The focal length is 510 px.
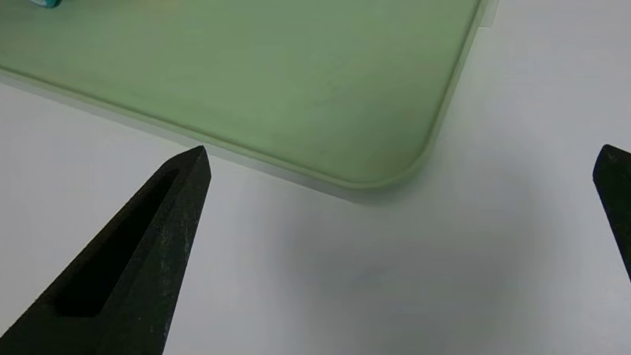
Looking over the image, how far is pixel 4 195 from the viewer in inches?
12.48

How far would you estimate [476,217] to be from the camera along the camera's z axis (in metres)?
0.228

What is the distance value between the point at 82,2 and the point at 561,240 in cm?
32.5

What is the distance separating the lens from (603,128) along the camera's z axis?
223 millimetres

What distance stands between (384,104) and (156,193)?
6.82 inches

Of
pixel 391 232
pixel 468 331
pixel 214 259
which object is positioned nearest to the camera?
pixel 468 331

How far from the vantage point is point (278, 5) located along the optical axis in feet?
0.977

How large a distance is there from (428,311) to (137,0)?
262 millimetres

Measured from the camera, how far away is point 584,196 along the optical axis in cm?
21.7

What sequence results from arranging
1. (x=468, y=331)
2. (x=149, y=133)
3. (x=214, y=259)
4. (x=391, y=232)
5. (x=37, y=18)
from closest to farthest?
(x=468, y=331)
(x=391, y=232)
(x=214, y=259)
(x=149, y=133)
(x=37, y=18)

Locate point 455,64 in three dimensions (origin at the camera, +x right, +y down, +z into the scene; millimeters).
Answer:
(72, -57, 253)

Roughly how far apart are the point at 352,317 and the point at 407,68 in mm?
128

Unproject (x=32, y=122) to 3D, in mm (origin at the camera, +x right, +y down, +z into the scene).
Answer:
(-175, -34, 329)

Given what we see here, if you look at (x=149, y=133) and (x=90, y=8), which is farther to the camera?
(x=90, y=8)

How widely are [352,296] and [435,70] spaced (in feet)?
0.395

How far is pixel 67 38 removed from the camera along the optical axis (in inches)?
13.38

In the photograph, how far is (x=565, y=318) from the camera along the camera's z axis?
0.204 metres

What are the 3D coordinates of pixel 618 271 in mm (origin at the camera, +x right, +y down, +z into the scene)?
(128, 40, 204)

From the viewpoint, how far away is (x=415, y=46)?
0.263m

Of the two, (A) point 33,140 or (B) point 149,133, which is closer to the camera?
(B) point 149,133

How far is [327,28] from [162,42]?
4.09 inches

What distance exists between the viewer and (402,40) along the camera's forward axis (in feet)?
0.875

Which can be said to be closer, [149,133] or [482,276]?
[482,276]
